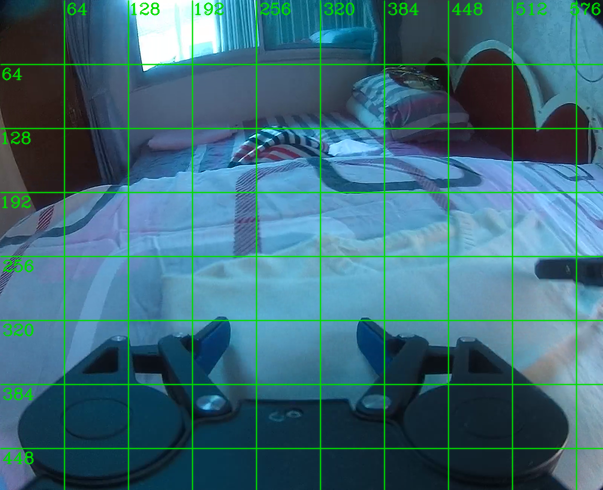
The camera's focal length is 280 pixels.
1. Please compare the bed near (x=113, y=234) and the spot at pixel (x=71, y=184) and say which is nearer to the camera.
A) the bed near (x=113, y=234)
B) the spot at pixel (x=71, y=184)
A)
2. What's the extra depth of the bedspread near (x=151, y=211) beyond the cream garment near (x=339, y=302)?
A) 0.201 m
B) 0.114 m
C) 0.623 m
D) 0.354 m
B)
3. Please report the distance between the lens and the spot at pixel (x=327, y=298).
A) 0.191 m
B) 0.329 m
A)
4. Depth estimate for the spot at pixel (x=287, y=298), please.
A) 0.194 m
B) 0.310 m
A)
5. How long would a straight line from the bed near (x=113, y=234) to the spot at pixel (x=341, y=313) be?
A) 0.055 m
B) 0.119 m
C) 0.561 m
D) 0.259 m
D)
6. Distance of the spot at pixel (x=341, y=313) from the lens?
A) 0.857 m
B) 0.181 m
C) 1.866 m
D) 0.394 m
B)
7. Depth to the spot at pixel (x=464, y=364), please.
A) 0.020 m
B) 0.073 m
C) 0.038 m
B)
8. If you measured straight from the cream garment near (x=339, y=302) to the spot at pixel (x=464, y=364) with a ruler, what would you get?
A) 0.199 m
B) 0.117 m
B)
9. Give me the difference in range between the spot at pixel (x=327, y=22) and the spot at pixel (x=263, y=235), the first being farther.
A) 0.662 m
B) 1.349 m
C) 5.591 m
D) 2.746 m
B)
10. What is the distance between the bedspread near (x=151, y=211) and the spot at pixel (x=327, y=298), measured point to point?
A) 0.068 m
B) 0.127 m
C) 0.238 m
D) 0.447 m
C)
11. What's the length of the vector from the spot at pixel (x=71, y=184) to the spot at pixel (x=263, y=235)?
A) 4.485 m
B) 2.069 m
B)
